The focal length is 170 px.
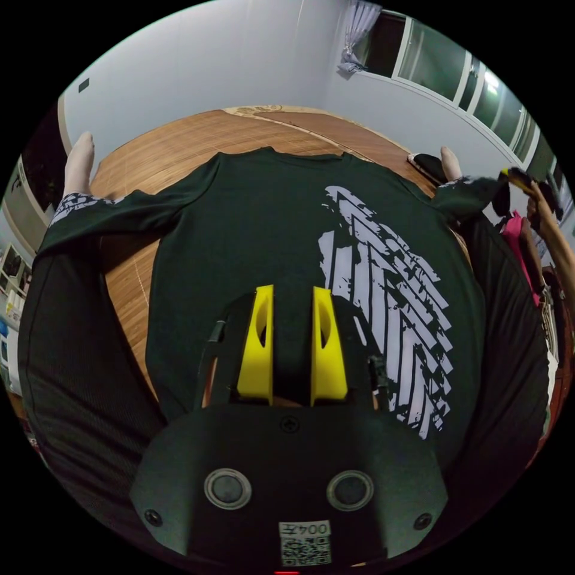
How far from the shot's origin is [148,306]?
6.82 inches

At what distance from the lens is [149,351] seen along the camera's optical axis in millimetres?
146

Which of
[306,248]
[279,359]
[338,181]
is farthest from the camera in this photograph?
[338,181]

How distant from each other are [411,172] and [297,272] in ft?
2.392

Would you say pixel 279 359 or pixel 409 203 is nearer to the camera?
pixel 279 359

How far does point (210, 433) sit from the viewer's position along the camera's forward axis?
0.041m

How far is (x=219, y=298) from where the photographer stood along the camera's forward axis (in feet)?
0.607

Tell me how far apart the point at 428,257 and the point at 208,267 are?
378 mm

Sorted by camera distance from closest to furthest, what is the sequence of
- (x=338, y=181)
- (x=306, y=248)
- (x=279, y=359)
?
(x=279, y=359) → (x=306, y=248) → (x=338, y=181)

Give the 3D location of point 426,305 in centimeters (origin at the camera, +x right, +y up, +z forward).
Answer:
(21.2, -1.9, 21.4)

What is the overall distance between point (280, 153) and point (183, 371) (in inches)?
19.41

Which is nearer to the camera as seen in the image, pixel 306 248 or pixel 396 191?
pixel 306 248

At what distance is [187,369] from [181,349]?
0.075 feet

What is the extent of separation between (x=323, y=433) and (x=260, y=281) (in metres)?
0.173

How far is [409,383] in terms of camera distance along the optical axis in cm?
16.4

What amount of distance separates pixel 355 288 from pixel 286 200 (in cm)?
18.7

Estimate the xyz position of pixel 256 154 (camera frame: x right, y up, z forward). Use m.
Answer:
(-0.086, 0.342, 0.331)

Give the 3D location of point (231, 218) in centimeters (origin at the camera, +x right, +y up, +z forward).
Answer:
(-9.0, 11.2, 23.4)

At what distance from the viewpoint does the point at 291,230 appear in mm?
239

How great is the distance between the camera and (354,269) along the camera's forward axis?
222 millimetres

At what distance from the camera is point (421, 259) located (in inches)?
9.92

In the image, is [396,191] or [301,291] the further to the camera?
[396,191]

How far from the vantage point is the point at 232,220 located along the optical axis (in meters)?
0.232
